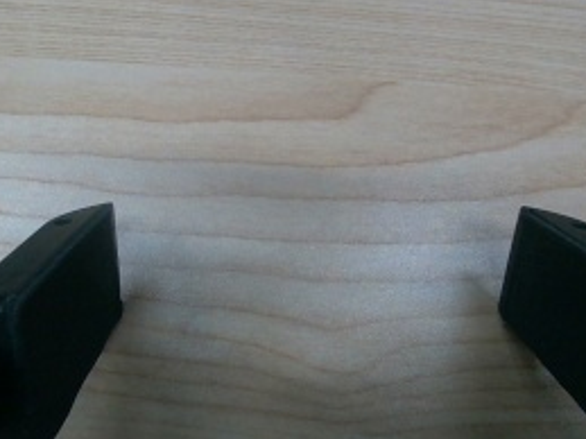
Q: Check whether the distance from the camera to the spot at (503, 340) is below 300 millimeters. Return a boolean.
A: True
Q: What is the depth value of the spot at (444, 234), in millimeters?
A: 129 millimeters
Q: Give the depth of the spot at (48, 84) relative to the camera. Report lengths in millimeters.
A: 143 millimeters
